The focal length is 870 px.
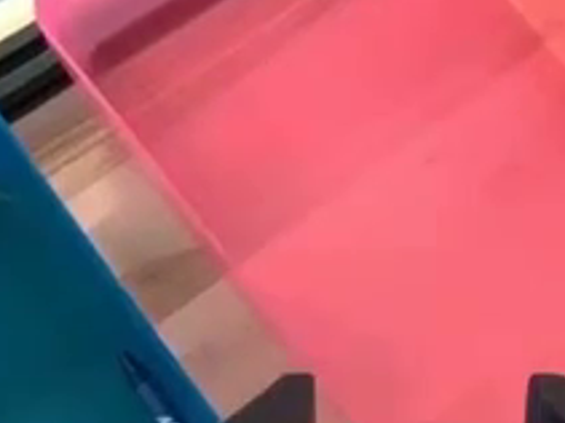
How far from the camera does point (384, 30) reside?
0.360 metres

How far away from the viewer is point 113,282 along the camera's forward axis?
25.8 centimetres

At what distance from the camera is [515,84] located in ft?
1.167

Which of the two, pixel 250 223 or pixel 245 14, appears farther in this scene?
pixel 245 14

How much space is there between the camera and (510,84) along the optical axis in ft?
1.167

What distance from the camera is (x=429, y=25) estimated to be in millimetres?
362

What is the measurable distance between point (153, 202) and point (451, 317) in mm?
120

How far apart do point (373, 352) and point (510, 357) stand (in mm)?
52

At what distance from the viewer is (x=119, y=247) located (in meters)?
0.325

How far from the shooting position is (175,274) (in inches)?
12.69

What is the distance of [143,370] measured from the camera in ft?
0.997

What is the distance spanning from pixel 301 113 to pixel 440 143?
0.056m

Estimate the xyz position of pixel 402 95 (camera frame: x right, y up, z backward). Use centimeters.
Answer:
(4.9, 4.7, -35.1)

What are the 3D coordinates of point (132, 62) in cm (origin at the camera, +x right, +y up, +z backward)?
(-5.7, 5.7, -34.5)

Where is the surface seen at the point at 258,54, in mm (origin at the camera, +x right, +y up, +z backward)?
(-9, 62, -352)

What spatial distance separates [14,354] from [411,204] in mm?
155

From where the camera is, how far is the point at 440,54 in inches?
14.09

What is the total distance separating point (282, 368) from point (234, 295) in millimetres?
32

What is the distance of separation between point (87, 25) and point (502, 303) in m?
0.183
